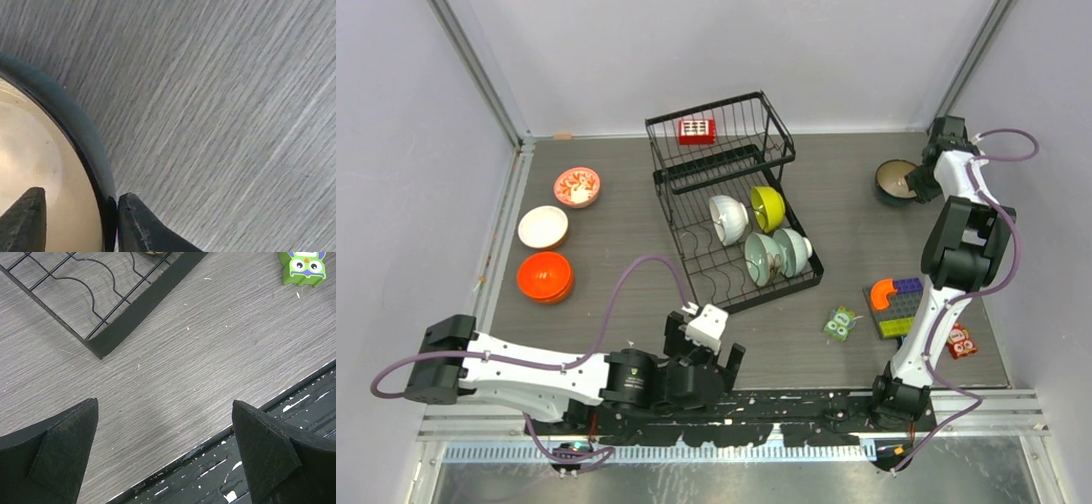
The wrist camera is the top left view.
At what distance from the camera does the surface at (45, 151) appear?
Answer: 173 millimeters
Checking: how far is the surface at (301, 197) from my camera right now?
Answer: 199 millimeters
How far is the surface at (166, 107) from me, looking through this camera?
Answer: 189 millimeters
So how far away from us is the surface at (216, 60) in this picture?
Answer: 183 millimeters
From where this photo was taken, how far away is the surface at (284, 8)?
Answer: 177 millimeters
